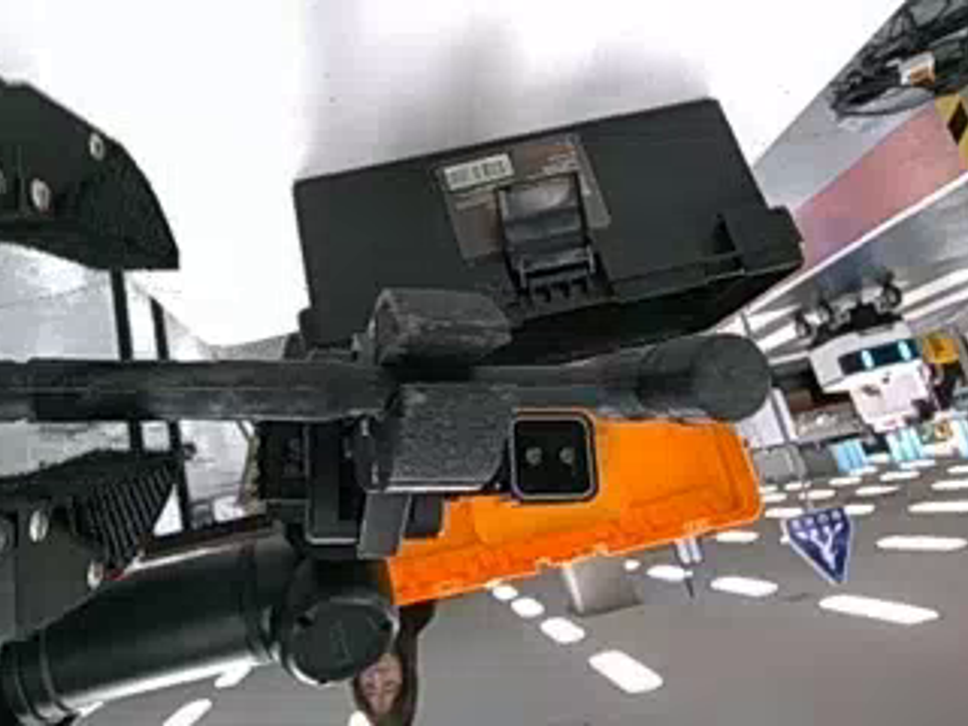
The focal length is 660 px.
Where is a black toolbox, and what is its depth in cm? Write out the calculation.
Location: (600, 219)
Edges: (310, 295), (764, 203)
Size in the image = sqrt((764 - 310)^2 + (295 - 203)^2) = 463 px
Actual size ≈ 32.9 cm
Depth = focal length * actual size / size in the image = 660 * 32.9 / 463 = 46.9 cm
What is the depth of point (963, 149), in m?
2.13
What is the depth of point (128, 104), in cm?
37.2
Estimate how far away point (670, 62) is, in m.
0.44
